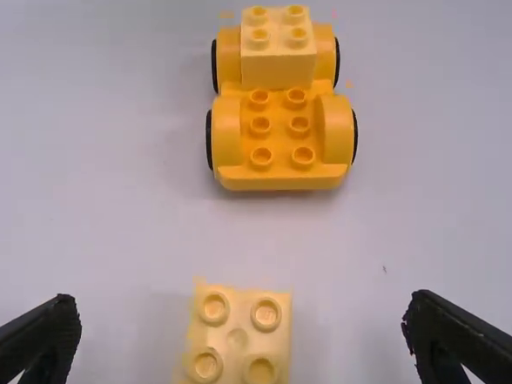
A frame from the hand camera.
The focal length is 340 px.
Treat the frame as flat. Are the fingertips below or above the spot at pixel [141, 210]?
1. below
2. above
1

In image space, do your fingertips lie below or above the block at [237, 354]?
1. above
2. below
1

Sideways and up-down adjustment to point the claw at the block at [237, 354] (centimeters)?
Left 0.2 cm; down 1.5 cm.

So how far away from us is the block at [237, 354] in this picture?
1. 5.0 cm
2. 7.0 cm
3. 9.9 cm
3

